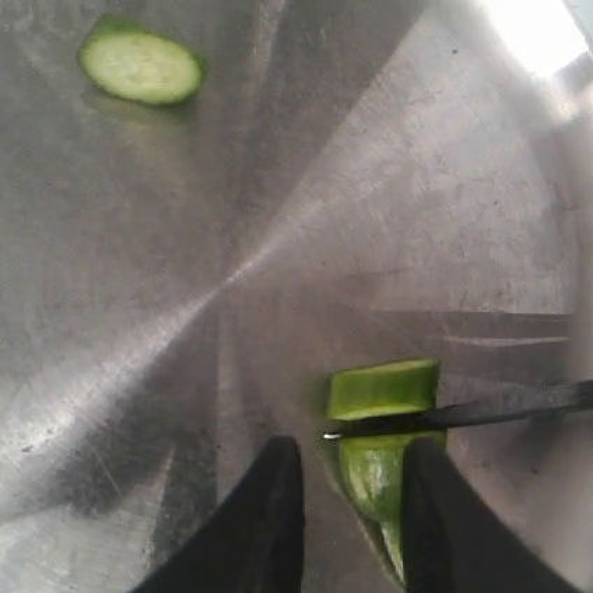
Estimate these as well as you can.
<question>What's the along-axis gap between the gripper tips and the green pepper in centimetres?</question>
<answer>3.4</answer>
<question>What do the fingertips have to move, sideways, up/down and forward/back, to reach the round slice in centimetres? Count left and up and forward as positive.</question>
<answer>[4.9, 6.8, 6.7]</answer>
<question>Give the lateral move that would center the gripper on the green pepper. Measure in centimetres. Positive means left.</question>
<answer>-0.7</answer>
